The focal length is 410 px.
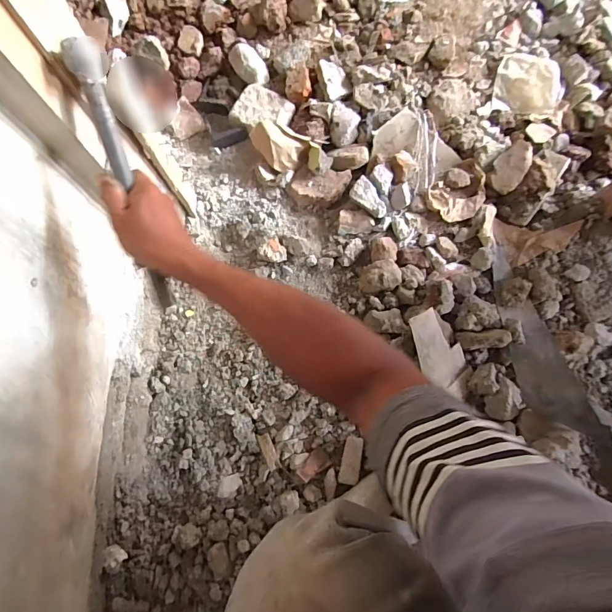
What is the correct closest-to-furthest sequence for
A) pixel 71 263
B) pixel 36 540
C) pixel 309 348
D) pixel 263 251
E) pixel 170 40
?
pixel 309 348 < pixel 36 540 < pixel 71 263 < pixel 263 251 < pixel 170 40

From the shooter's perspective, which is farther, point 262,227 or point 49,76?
point 262,227

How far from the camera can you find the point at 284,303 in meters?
0.37

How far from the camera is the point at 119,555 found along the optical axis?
0.58 m

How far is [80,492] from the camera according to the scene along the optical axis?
19.92 inches

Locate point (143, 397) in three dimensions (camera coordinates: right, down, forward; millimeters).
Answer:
(-269, 151, 668)

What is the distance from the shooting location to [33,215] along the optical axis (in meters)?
0.43

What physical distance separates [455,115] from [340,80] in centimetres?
24.1

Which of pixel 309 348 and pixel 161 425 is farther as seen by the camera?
pixel 161 425

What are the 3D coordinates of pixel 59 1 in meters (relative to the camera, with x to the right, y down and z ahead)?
(-0.238, -0.293, 0.390)

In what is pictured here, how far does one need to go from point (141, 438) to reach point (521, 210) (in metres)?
0.77

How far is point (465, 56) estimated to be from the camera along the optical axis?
0.84m

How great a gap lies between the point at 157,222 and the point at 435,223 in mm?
535

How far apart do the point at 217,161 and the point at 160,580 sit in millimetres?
742

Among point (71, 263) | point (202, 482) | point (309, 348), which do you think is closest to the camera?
point (309, 348)

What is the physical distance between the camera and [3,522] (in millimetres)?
378

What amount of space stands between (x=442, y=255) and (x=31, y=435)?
0.66m

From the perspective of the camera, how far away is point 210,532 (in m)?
0.62

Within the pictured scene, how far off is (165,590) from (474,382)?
23.01 inches

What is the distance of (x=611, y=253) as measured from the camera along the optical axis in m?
0.71

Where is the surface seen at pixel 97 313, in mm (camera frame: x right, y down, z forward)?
(-283, 10, 551)

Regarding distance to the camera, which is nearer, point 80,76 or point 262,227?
point 80,76

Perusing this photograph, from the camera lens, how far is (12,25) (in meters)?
0.34
